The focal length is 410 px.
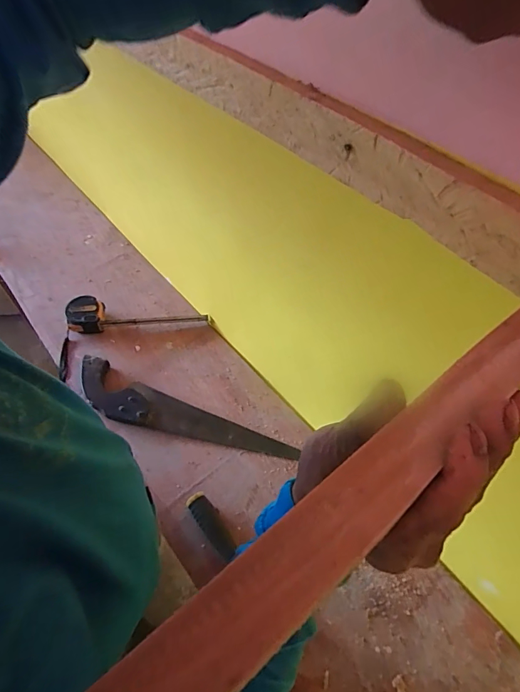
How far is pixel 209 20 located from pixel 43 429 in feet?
0.895

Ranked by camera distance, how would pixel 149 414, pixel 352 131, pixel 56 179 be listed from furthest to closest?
pixel 56 179
pixel 149 414
pixel 352 131

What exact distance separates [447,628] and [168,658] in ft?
1.980

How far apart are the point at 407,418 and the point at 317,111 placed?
32.5 cm

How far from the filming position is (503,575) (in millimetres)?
532

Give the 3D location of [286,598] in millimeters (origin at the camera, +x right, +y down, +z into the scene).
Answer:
(9, 83, 135)

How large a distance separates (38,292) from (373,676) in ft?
3.072

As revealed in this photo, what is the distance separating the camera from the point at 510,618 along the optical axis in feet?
1.804

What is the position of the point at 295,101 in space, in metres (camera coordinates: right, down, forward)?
(0.035, -0.239, 0.400)

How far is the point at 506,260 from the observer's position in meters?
0.310

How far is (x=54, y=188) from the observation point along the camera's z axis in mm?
1183

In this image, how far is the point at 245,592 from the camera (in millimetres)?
136

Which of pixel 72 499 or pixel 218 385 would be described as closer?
pixel 72 499

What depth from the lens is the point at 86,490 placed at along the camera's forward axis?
1.032 ft

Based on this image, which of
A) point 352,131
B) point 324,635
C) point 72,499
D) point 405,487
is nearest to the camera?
point 405,487

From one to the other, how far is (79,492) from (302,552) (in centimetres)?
21.8

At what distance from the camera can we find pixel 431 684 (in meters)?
0.528

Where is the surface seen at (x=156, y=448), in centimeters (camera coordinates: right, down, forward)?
(-17.9, 17.6, 70.7)

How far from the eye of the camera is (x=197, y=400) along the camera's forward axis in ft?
2.575

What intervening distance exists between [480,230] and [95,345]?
74.4cm

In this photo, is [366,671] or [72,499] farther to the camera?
[366,671]

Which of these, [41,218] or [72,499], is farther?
[41,218]

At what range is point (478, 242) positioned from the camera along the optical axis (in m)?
0.322
